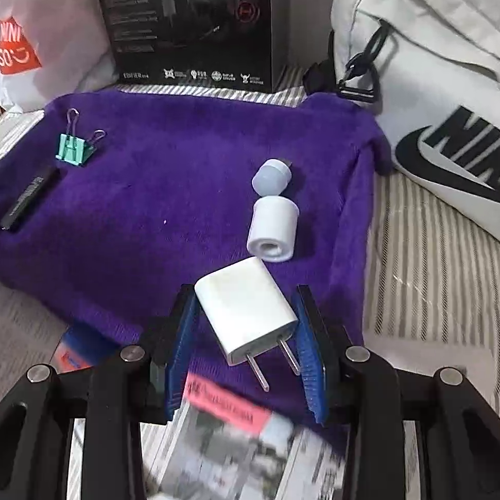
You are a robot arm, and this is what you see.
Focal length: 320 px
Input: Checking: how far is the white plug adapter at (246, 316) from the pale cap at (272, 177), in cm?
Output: ~13.5 cm
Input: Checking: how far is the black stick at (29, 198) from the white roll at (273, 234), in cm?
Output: ~22.3 cm
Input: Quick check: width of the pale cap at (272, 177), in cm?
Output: Looks like 3.0 cm.
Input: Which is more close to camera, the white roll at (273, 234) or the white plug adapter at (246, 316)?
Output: Should be the white plug adapter.
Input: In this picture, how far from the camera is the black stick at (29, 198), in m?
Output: 0.240 m or so.
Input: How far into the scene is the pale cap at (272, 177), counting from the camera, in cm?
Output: The camera is 22.2 cm from the pale cap at (272, 177).
